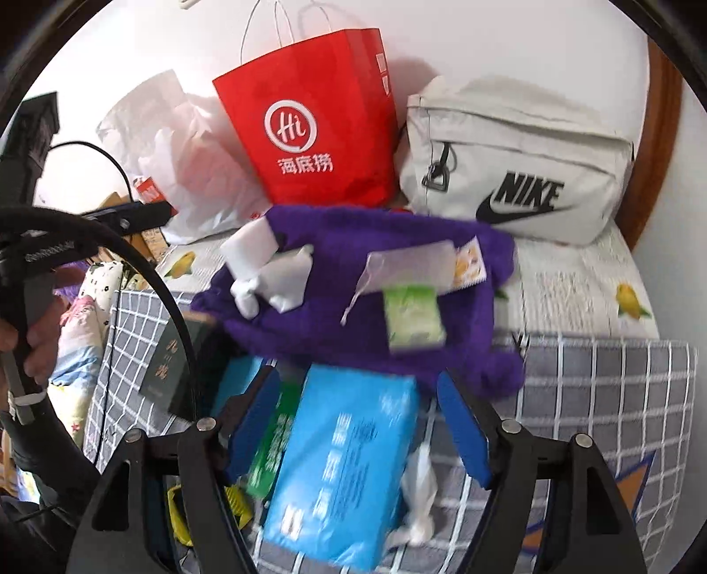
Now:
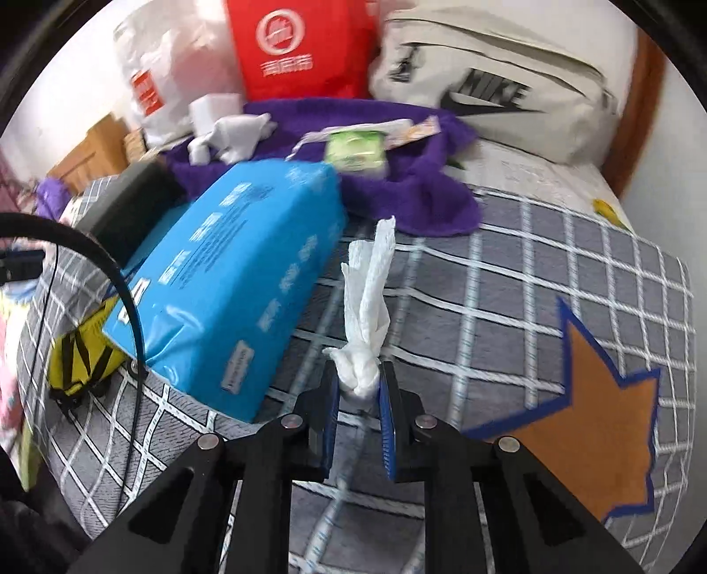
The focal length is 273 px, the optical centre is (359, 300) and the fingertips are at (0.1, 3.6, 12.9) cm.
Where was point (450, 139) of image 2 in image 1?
[495, 275]
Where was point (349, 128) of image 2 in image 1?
[398, 273]
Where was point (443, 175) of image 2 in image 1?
[498, 358]
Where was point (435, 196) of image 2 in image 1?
[491, 378]
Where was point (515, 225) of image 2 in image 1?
[551, 371]
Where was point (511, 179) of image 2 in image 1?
[547, 296]
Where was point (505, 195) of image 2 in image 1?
[544, 340]
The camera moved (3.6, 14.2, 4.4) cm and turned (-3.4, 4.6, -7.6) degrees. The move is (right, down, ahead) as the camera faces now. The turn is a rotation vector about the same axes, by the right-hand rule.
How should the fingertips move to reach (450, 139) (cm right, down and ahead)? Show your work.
Same point in image 1: (495, 275)
Lens distortion: too large to triangulate
Depth ≈ 23.5 cm
Right of the camera ≈ 9.5 cm
Down from the camera ≈ -16.7 cm
From the fingertips = (right, down, depth) - fingertips = (9.5, -16.7, 23.5) - (0.1, 3.6, 12.9) = (9.4, -20.3, 10.6) cm
Would the fingertips close on that exact spot? no
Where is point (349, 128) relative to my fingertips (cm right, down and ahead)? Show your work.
Same point in image 1: (398, 273)
Lens distortion: too large to triangulate
Depth ≈ 23.3 cm
Right of the camera ≈ -1.0 cm
Down from the camera ≈ -17.2 cm
From the fingertips = (right, down, depth) - fingertips = (-1.0, -17.2, 23.3) - (0.1, 3.6, 12.9) = (-1.1, -20.8, 10.4) cm
Would the fingertips close on that exact spot? no
